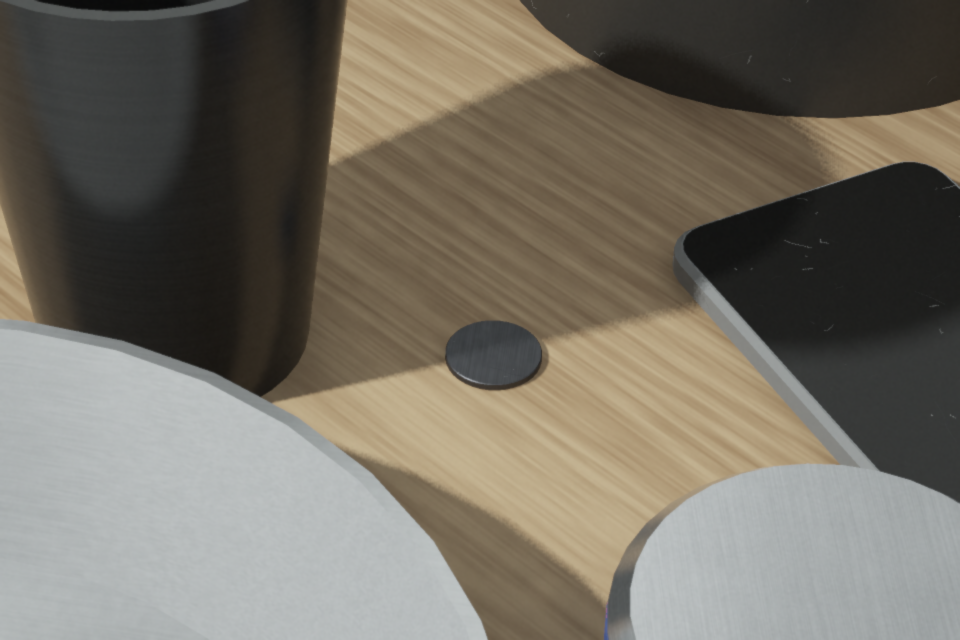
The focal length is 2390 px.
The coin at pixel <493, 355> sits 53.6 cm from the camera.
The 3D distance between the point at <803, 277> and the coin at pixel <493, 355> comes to 7.5 cm.
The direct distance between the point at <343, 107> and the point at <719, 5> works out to 9.9 cm.
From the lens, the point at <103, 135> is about 45.8 cm away.
